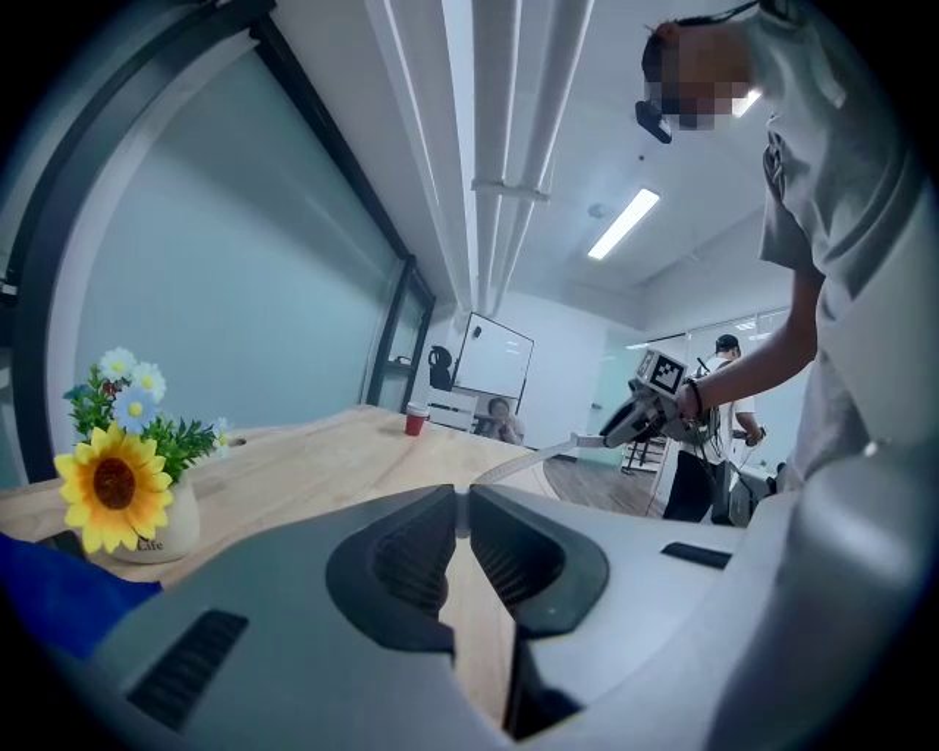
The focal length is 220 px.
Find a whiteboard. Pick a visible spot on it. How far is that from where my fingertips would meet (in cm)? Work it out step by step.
Where the fingertips would meet: at (481, 478), depth ≈ 11.0 cm
Whiteboard: at (493, 355), depth ≈ 278.0 cm
Ahead = object depth − fingertip depth = 278.0 − 11.0 = 267.0 cm
Right of the fingertips ≈ 33.9 cm
Down from the fingertips ≈ -33.0 cm
Straight-line distance = √(ahead² + right² + down²) = √(267.0² + 33.9² + (-33.0)²) = 271.2 cm
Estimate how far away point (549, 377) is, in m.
3.38
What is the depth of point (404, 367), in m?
2.19
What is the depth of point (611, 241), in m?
1.99
